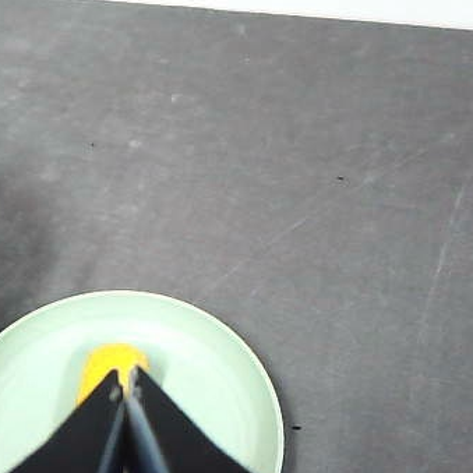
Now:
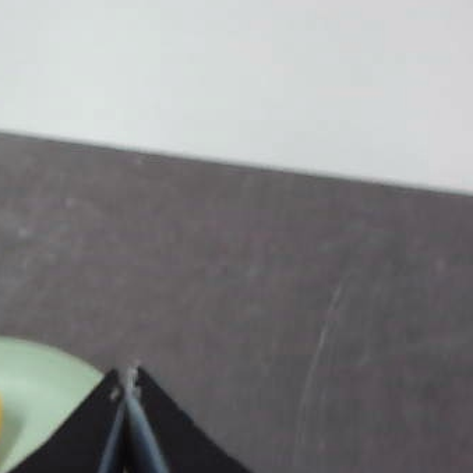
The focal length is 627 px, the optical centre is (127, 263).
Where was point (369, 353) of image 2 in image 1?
out of view
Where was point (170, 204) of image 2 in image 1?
[279, 90]
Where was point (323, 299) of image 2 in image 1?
[443, 210]
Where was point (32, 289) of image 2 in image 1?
[152, 216]
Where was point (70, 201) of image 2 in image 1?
[175, 96]
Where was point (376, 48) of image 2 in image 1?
out of view
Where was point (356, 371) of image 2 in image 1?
out of view
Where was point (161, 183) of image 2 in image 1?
[267, 60]
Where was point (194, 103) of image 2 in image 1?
out of view
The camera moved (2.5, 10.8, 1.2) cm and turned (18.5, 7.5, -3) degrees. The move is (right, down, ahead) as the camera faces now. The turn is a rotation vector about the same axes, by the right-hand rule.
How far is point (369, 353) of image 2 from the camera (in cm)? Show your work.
In image 1: out of view, so can't triangulate
Estimated depth: about 44.8 cm
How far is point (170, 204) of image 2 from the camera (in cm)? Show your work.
In image 1: (279, 90)
Lens distortion: small
Without the rotation = (279, 90) rotated by (-18.5, -7.5, 3) degrees = (193, 304)
Shift in y = 304 - 204 = 100 px
Pixels from centre = 304 - 263 = 41 px
Depth = (focal length * move down - pixels from centre * move ahead) / shift = (627 * 10.8 - 41 * 1.2) / 100 = (6771.6 - 49.2) / 100 = 6722.4 / 100 = 67.2 cm
